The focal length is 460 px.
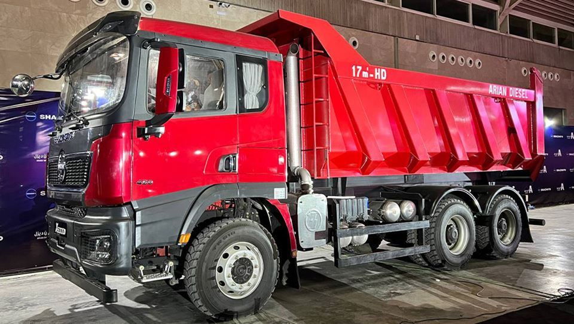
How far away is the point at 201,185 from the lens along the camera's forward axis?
16.0 feet

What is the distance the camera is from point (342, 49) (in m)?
6.22

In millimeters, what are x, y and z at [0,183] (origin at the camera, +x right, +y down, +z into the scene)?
(-4953, 378, 7949)

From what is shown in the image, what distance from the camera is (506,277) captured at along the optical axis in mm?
6836

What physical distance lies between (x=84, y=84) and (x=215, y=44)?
1.50 m

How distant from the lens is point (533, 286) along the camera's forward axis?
6289mm

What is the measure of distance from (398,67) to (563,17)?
36.1 ft

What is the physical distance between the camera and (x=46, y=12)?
30.1 ft

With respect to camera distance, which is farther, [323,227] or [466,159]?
[466,159]

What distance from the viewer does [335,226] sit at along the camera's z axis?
6164 mm

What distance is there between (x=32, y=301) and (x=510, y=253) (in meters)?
7.79

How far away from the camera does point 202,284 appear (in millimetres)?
4789

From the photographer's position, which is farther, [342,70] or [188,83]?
[342,70]

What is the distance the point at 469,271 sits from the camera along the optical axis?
7281mm

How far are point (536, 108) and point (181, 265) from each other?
769cm

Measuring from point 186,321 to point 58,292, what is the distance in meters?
2.71

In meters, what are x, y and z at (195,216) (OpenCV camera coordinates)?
(-0.96, 0.56, 4.78)

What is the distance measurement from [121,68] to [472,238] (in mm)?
6089

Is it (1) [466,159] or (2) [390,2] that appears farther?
(2) [390,2]

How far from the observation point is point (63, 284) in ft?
23.5

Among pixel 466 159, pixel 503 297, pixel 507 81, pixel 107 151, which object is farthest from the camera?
pixel 507 81

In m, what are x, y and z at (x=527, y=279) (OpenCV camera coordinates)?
(3.51, 1.72, 6.71)

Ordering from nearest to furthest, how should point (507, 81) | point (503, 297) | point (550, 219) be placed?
1. point (503, 297)
2. point (550, 219)
3. point (507, 81)
